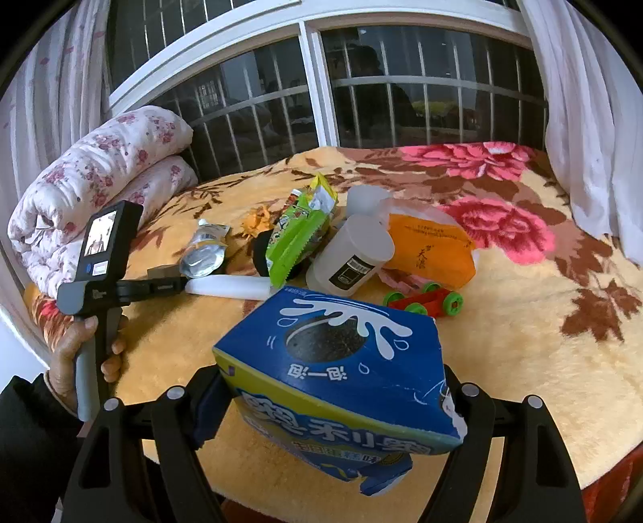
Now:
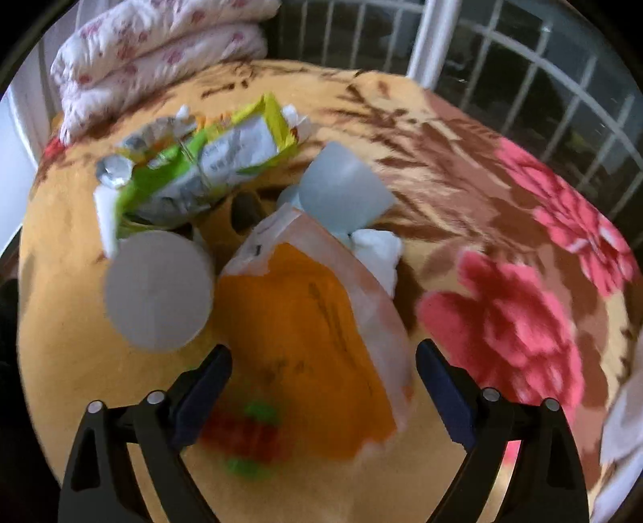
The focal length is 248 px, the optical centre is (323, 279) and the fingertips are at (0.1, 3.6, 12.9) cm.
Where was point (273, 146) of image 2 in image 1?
[331, 198]
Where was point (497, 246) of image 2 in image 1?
[443, 198]
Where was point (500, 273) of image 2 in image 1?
[454, 205]
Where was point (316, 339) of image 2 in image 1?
[426, 238]
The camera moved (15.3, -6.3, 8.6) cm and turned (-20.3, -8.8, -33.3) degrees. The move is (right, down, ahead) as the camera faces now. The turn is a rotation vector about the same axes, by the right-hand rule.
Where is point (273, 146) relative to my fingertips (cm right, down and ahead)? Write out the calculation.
Match in image 1: (331, 198)
Lens distortion: noticeable, but triangulation still works here
Corrected for the turn = (331, 198) rotated by (20.3, 8.8, 33.3) degrees = (456, 119)
Shift in x = 456 - 273 = 183 px
Pixels from centre = 456 - 323 = 133 px
Depth = (focal length · move right - pixels from centre · move ahead) / shift = (248 · 15.3 - 133 · 8.6) / 183 = (3794.4 - 1143.8) / 183 = 2650.6 / 183 = 14.5 cm
Right of the camera ≈ -3.3 cm
Down from the camera ≈ -8.8 cm
Offset = (right, down, depth) - fingertips = (-3.3, -8.8, 14.5) - (0.1, 3.6, 12.9) = (-3.4, -12.4, 1.6) cm
Is that point where the fingertips would close? no
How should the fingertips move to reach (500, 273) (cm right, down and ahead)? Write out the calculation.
Match in image 1: (454, 205)
Lens distortion: too large to triangulate
Depth ≈ 17.2 cm
Right of the camera ≈ 15.0 cm
Down from the camera ≈ -0.5 cm
Offset = (right, down, depth) - fingertips = (15.0, -0.5, 17.2) - (0.1, 3.6, 12.9) = (14.9, -4.1, 4.3) cm
Is that point where the fingertips would close? no
